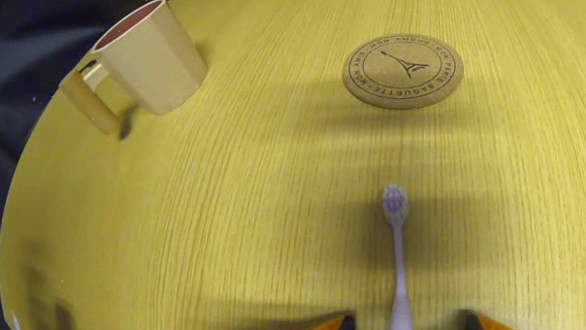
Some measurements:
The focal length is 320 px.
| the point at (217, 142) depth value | 252 millimeters |
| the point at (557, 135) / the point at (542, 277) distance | 112 millimeters |
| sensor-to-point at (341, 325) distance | 130 millimeters |
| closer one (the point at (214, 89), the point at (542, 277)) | the point at (542, 277) |
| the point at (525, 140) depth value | 160 millimeters |
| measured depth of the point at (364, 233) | 169 millimeters |
